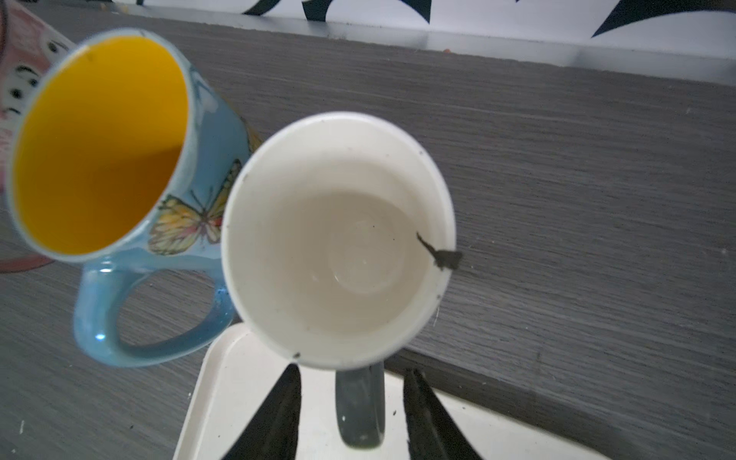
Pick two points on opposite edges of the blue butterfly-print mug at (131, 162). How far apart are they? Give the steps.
True size ≈ 11.8 cm
Edge pixels: (101, 361), (152, 33)
Size in the image = √((152 − 101)² + (361 − 33)²) = 332 px
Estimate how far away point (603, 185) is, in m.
0.17
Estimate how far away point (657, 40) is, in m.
0.18
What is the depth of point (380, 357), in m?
0.08
